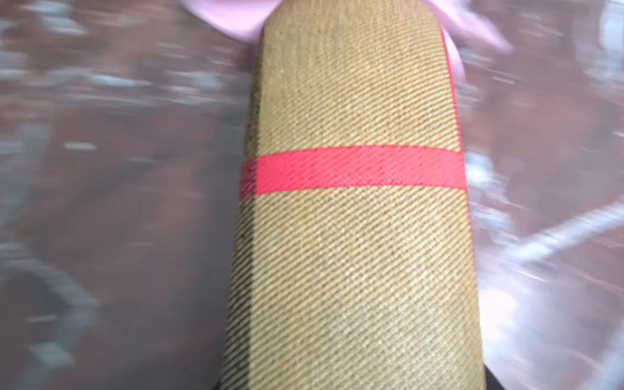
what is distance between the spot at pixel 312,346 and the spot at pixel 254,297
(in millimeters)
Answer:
16 millimeters.
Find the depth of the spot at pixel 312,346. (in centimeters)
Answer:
6.6 centimeters.
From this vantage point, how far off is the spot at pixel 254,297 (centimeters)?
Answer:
7.2 centimeters.
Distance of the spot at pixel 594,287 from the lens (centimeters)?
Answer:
11.2 centimeters.
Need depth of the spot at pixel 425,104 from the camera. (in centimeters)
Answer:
8.1 centimeters.
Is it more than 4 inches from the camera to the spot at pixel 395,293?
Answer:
No.
